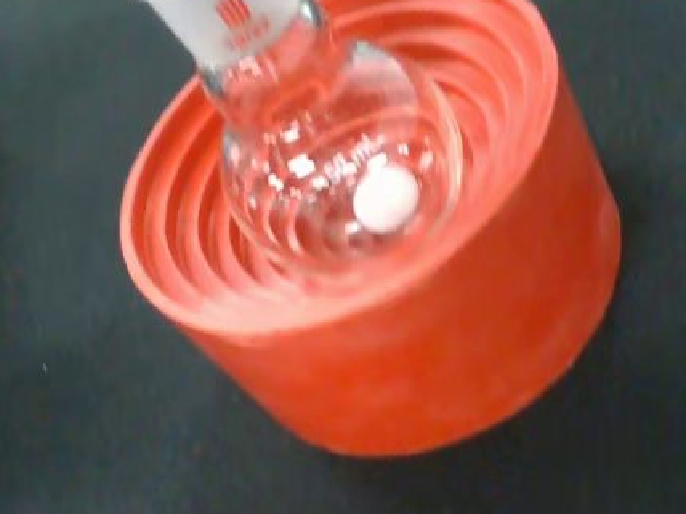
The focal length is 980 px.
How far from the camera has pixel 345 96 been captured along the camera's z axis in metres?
0.18

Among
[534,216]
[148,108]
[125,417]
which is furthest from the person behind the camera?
[148,108]

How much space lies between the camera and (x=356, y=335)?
0.546 ft

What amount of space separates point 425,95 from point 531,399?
0.208 ft

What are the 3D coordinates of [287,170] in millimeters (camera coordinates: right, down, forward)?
(-10, -16, 185)

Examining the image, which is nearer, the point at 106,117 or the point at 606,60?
the point at 606,60

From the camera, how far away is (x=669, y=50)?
9.32 inches

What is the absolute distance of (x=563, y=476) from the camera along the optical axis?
7.17 inches

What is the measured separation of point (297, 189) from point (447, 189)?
2.8 centimetres

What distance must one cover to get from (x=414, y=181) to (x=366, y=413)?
45mm

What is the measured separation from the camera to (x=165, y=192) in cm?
21.2

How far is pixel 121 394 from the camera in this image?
0.808ft

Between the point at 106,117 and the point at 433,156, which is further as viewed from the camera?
the point at 106,117

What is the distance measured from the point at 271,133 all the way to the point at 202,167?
0.04 meters

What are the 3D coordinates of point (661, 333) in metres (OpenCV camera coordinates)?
(0.062, 0.015, 0.192)

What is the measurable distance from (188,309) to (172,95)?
151 millimetres

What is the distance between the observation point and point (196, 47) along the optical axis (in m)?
0.17

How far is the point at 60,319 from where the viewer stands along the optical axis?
0.28 meters

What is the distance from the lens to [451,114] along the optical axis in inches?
7.54

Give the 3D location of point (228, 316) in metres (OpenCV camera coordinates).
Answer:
(-0.021, 0.011, 0.180)

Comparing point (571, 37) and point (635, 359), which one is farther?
point (571, 37)

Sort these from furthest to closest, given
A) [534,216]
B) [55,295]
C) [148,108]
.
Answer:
[148,108] > [55,295] > [534,216]
